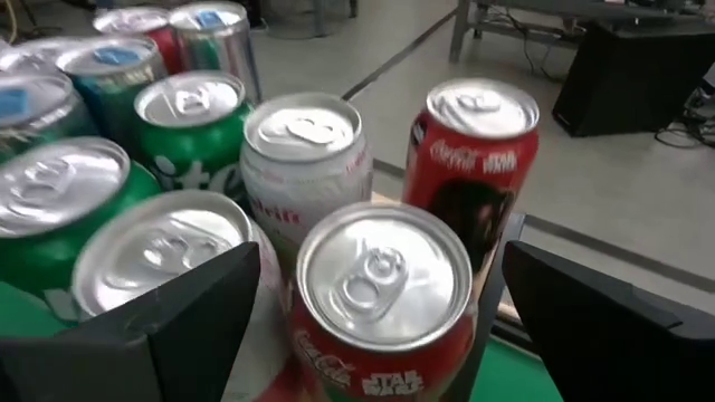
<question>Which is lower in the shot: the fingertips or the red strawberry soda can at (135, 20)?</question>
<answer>the fingertips</answer>
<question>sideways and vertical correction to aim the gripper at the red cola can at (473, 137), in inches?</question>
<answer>right: 1.7 inches; up: 0.9 inches</answer>
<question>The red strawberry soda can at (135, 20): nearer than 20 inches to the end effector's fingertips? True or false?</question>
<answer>true</answer>
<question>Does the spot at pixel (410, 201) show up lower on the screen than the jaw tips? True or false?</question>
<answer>false</answer>
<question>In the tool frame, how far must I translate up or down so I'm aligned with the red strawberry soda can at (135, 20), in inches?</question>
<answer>up: 3.3 inches</answer>
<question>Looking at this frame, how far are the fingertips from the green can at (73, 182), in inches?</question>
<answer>4.9 inches</answer>
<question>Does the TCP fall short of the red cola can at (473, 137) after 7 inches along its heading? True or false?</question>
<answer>false</answer>
